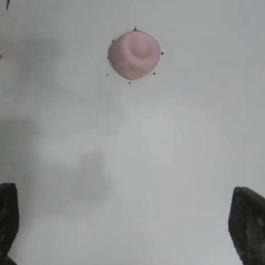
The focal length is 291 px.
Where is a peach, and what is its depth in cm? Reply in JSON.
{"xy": [135, 54], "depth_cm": 31.5}
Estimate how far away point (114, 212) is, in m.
0.33
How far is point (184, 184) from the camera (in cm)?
32.6
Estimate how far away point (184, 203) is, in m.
0.32
